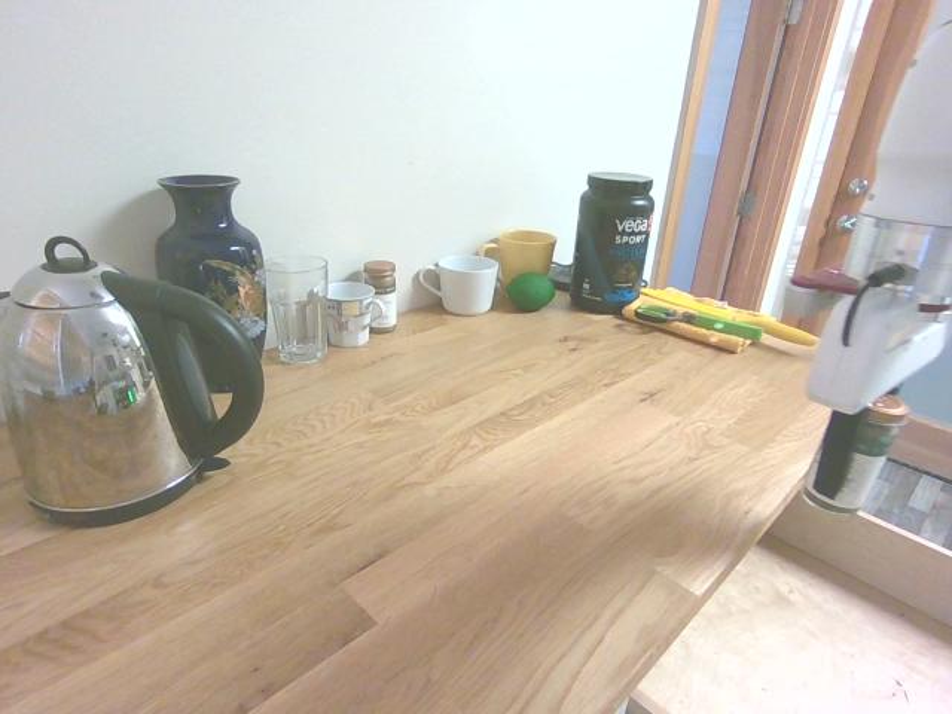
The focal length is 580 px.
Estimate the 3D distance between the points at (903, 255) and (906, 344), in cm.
7.0
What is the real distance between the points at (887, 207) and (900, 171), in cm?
2.4
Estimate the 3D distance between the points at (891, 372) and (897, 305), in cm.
6.3
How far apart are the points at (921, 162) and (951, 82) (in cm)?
4.8
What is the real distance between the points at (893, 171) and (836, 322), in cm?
11.3
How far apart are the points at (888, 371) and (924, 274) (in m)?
0.070
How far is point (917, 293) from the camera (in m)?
0.401
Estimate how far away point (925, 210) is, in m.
0.388
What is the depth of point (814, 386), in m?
0.407
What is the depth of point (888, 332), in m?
0.382
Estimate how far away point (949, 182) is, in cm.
37.7
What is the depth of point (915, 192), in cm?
39.1
